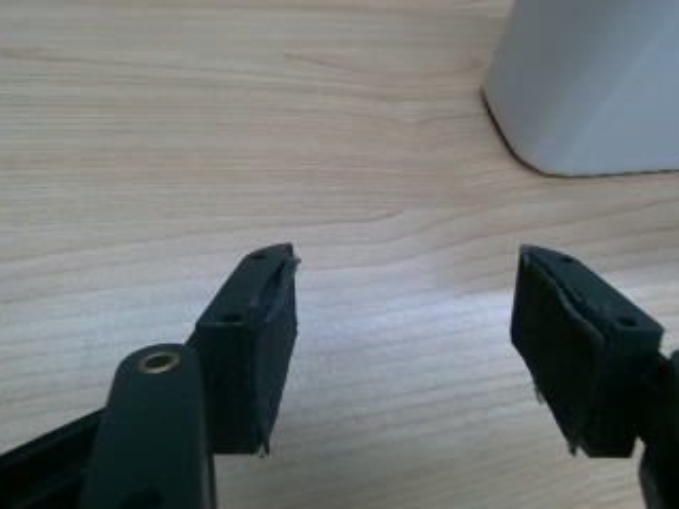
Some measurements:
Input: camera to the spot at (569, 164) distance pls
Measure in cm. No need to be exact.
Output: Approximately 19 centimeters.
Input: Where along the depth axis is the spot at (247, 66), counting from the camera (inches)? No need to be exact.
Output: It's about 8 inches away.
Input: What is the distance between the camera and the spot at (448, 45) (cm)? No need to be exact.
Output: Approximately 24 centimeters.
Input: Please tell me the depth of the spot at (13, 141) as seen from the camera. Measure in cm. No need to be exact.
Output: About 17 centimeters.
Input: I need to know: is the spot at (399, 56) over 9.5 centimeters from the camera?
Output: yes
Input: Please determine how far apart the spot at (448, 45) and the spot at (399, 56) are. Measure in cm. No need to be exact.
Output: My estimate is 3 centimeters.
